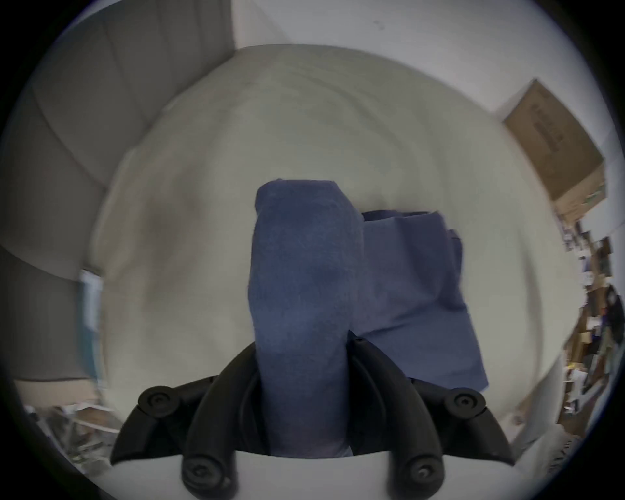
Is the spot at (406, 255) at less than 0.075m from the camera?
Nope
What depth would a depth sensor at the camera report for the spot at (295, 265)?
It's 0.081m away.
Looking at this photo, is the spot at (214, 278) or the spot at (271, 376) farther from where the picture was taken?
The spot at (214, 278).
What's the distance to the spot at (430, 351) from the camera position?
It's 0.148m away.
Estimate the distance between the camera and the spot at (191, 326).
Its depth is about 0.140m.
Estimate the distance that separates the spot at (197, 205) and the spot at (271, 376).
~0.188m
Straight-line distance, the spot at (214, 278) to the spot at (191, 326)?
Roughly 0.053m in a straight line.
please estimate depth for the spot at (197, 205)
0.176m.
